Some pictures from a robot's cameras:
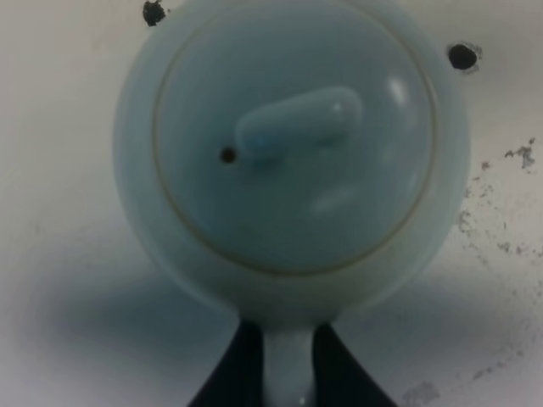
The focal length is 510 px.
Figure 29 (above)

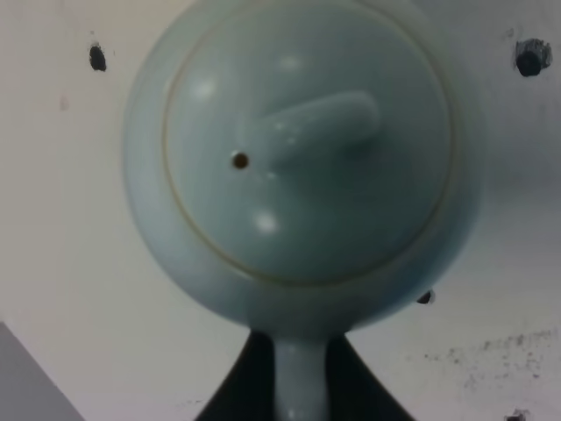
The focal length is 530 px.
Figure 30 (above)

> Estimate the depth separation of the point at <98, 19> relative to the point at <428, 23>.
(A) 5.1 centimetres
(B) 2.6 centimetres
(A)
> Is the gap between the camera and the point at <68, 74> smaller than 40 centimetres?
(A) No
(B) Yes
(B)
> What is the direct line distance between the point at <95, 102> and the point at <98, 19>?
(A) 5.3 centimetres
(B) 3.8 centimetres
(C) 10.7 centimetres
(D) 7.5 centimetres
(B)
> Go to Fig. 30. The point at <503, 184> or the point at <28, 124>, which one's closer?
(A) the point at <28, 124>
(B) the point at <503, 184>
(B)
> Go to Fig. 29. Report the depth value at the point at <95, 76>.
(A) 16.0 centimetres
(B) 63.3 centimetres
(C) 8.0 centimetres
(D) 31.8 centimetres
(A)
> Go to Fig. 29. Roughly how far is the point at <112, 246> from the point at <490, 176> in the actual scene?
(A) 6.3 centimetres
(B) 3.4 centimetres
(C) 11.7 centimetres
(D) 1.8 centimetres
(C)
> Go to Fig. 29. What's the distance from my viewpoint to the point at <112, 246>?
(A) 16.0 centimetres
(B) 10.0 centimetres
(A)
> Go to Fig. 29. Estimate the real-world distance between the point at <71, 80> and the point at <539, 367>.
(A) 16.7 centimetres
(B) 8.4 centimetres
(A)
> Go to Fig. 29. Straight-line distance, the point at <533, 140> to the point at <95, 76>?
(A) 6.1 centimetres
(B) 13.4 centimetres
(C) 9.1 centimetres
(B)
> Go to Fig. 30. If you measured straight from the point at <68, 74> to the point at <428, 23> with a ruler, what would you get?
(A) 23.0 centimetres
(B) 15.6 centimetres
(B)
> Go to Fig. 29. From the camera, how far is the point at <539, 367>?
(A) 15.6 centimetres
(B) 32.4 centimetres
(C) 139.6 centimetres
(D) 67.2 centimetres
(A)
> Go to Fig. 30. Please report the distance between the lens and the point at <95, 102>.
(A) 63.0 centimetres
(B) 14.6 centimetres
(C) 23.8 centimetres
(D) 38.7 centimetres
(C)
